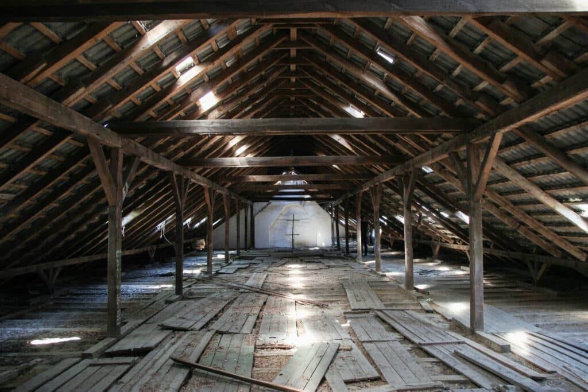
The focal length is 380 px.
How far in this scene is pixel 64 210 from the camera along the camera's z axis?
6953mm

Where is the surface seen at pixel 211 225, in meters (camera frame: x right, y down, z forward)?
(-2.78, 0.98, 12.67)

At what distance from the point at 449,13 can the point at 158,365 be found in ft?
16.5

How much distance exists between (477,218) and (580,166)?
1.55 m

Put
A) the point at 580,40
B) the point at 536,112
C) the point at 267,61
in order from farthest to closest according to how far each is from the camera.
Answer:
the point at 267,61, the point at 536,112, the point at 580,40

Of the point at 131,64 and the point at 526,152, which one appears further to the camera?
the point at 526,152

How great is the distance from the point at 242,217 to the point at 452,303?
1934cm

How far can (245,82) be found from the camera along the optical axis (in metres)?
7.54

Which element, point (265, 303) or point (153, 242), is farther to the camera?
point (153, 242)

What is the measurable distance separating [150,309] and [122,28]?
562cm

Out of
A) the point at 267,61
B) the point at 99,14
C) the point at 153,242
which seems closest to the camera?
the point at 99,14

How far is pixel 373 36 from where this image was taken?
18.2 feet

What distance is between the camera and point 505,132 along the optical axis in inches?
220

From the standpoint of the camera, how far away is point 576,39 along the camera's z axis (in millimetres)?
3867

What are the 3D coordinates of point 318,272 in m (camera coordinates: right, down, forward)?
(0.88, 2.72, 13.37)

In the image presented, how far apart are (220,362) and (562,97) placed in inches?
205

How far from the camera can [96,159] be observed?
18.0 ft

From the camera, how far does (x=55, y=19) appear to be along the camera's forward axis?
3.02m

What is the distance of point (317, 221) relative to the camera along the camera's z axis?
2645 cm

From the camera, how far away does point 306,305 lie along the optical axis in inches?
329

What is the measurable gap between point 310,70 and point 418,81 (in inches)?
120

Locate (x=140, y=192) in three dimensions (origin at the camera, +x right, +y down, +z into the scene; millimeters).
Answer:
(-3867, -87, 9516)

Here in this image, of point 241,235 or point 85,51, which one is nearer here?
point 85,51
